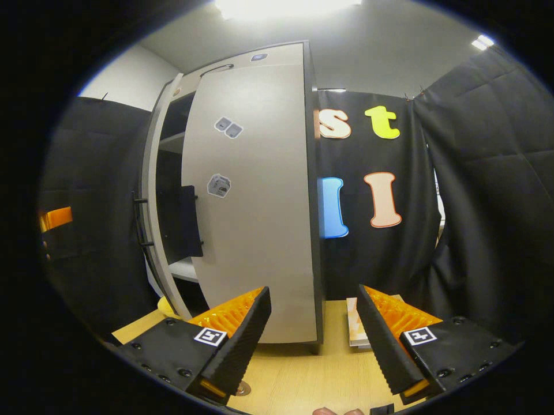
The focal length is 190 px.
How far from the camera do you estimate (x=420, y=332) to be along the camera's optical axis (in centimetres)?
4.7

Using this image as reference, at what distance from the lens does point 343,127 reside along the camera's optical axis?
0.856 metres

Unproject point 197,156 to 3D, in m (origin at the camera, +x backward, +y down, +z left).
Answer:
(-0.329, -0.113, 0.163)

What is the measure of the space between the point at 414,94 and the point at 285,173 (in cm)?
134.3

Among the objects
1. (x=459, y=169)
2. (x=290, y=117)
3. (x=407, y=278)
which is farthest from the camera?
(x=407, y=278)

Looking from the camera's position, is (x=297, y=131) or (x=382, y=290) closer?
(x=297, y=131)

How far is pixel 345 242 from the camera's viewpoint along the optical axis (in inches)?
31.77

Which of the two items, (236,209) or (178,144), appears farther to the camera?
(178,144)

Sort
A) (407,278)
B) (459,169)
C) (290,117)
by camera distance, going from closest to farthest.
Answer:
(290,117), (459,169), (407,278)

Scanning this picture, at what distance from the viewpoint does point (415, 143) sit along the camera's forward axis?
2.555ft

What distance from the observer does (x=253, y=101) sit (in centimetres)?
31.0

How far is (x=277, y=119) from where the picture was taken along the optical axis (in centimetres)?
30.9

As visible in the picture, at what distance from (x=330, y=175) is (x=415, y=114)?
2.586ft

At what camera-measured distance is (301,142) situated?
0.309 m

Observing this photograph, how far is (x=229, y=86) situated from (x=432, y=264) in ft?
4.049

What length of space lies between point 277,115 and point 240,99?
3.78 inches

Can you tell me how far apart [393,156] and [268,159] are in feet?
2.771

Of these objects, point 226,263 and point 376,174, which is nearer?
point 226,263

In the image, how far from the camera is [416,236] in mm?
760

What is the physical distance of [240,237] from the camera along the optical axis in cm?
33.5

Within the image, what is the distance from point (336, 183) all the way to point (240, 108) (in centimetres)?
58.5

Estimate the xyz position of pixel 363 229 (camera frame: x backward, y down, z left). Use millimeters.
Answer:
(-809, 123, -413)

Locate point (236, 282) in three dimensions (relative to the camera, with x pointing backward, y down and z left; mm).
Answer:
(-349, 173, 90)
